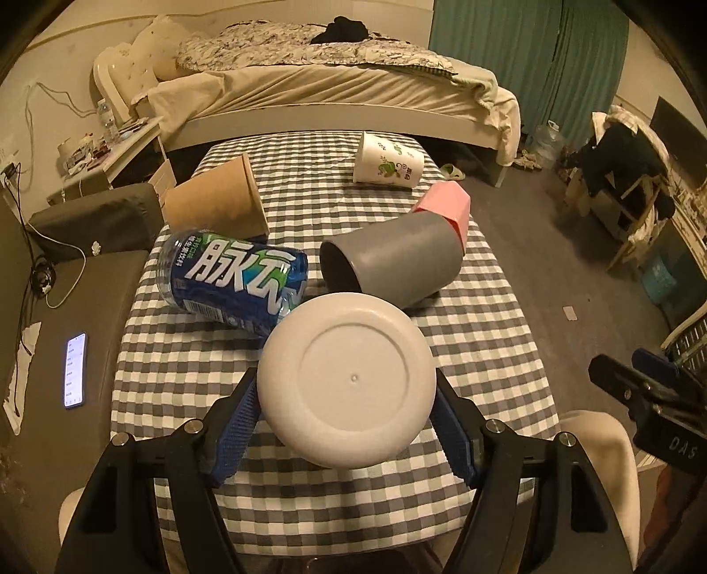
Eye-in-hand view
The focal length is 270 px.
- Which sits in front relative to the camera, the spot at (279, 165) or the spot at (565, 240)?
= spot at (279, 165)
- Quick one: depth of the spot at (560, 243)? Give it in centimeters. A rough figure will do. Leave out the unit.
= 112
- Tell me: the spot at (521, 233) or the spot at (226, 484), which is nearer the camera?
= spot at (226, 484)
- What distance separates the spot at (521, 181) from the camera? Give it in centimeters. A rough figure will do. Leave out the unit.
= 147
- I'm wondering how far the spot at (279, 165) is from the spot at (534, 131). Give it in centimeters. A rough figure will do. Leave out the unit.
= 269
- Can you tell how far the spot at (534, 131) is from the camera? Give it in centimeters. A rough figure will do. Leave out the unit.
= 168
